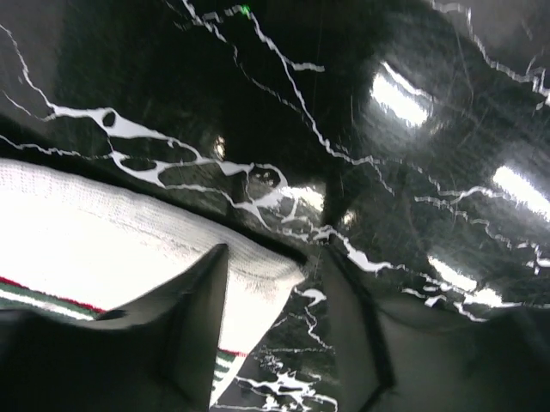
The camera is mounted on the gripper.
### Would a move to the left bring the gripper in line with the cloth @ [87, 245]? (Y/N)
Y

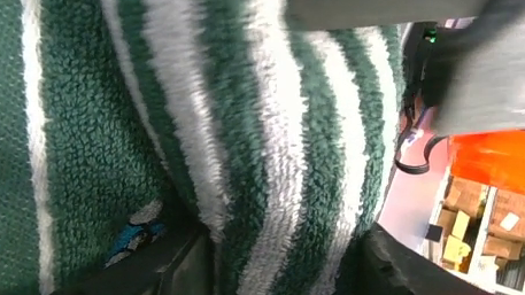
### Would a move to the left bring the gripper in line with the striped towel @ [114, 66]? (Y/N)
Y

